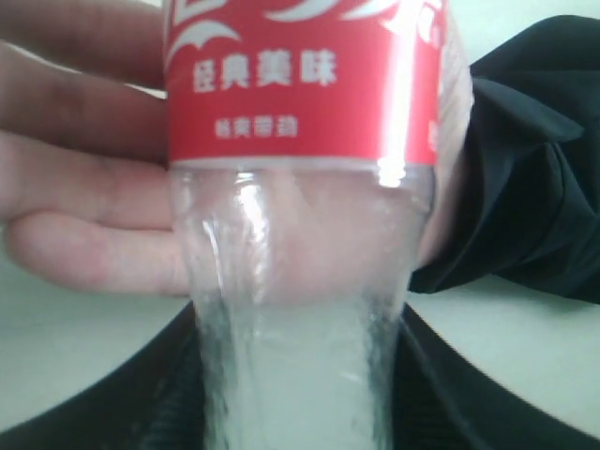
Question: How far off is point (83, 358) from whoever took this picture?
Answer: 0.170m

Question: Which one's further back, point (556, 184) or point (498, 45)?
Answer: point (498, 45)

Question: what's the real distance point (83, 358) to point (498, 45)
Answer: 0.303m

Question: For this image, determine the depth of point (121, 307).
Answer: 0.179m

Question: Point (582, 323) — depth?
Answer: 0.315m

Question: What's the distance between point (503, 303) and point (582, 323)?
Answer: 0.078m

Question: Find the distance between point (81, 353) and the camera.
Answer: 0.170m

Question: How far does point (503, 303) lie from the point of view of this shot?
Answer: 0.281m

